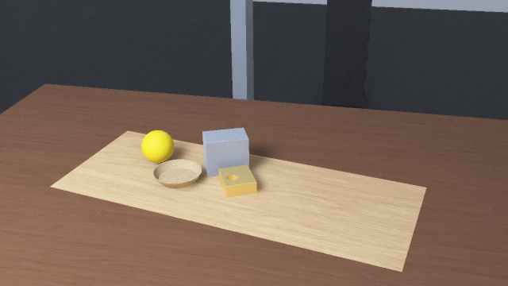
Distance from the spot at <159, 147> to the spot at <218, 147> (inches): 4.8
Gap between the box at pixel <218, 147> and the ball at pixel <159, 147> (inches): 2.4
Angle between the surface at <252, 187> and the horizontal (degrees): 89
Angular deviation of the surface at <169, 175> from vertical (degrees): 90
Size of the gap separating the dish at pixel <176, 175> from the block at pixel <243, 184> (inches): 1.3
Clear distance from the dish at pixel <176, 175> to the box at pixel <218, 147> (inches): 0.4
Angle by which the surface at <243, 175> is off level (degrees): 0
